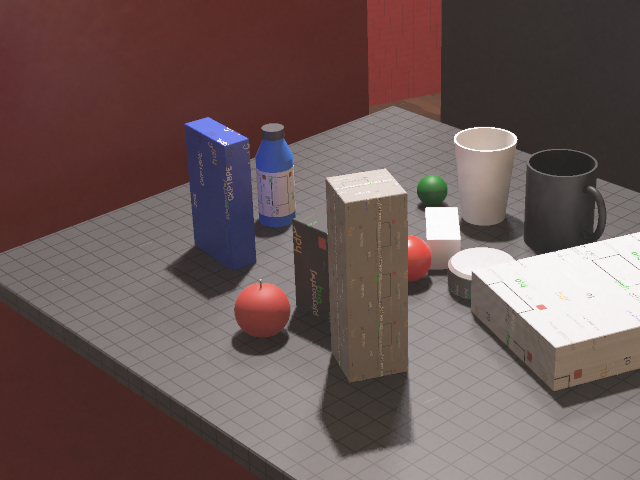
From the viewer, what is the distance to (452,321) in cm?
159.2

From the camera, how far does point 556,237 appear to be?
172.1 centimetres

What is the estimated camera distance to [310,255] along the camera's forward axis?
158.2cm

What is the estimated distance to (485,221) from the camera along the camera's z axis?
1811 millimetres

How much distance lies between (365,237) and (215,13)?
27.90 inches

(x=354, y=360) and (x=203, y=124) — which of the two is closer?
(x=354, y=360)

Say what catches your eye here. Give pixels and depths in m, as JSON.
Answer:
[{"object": "ball", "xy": [432, 190], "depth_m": 1.848}]

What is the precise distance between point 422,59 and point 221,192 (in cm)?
283.6

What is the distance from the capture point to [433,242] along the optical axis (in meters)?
1.690

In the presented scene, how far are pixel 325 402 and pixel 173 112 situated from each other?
70.2 cm

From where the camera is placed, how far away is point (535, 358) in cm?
147.7

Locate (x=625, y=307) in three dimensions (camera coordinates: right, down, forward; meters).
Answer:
(0.340, 0.075, 1.497)

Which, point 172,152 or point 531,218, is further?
point 172,152

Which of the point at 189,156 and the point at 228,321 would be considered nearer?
the point at 228,321

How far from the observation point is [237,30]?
2.037 meters

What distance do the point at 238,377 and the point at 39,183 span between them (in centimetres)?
54.2

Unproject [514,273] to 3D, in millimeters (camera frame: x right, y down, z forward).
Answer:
(228, 39, 1576)

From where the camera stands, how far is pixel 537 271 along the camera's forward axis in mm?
1578
